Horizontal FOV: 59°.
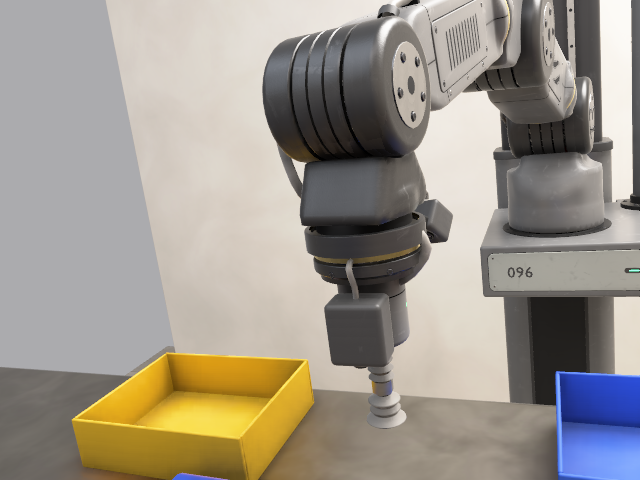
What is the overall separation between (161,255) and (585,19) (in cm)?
173.0

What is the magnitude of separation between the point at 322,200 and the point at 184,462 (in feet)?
0.816

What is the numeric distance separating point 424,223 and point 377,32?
0.105 metres

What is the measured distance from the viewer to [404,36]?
287 mm

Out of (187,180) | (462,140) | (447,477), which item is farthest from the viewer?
(187,180)

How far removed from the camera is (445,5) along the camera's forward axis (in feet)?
1.186

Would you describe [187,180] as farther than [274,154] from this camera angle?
Yes

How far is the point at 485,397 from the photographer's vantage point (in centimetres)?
189.4

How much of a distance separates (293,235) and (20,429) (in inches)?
58.25

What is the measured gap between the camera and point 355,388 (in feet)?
6.794

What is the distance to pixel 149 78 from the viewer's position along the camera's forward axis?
2.060 meters

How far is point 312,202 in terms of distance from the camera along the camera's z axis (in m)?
0.311

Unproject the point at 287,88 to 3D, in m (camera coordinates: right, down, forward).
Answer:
(-0.017, -0.078, 0.290)

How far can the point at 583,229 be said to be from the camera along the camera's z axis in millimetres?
842

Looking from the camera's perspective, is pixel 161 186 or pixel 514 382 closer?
pixel 514 382

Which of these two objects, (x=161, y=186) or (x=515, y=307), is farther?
(x=161, y=186)

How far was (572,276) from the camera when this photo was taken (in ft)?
2.636

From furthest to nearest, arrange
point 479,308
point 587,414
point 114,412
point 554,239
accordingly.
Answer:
point 479,308, point 554,239, point 114,412, point 587,414

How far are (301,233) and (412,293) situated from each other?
438mm

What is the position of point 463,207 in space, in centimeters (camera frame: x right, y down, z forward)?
(44.8, -10.2, 176.3)

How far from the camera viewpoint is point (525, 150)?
866 mm

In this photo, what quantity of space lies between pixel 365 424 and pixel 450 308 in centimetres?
143.4

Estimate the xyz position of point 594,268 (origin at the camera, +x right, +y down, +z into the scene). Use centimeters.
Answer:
(38.4, 4.0, 79.0)
